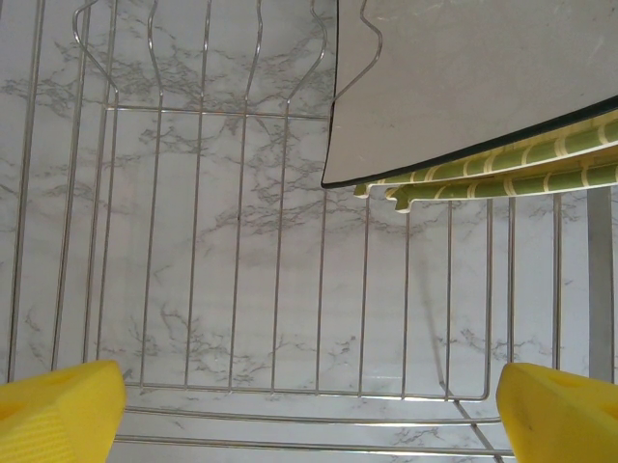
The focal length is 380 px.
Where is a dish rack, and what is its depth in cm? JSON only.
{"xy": [402, 405], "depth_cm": 28.5}
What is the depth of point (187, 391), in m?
0.282
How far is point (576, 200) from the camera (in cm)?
29.8
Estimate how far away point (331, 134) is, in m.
0.264
